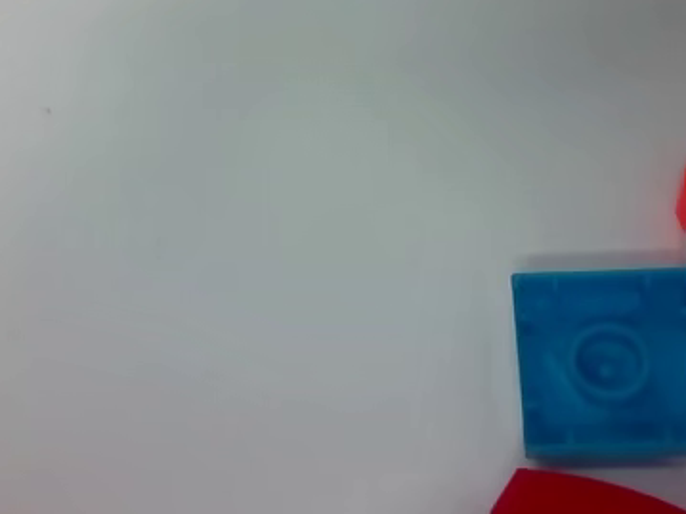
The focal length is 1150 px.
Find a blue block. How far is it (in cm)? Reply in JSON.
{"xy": [618, 364], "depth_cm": 20.3}
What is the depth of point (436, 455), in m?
0.21
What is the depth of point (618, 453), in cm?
19.7
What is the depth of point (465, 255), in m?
0.23
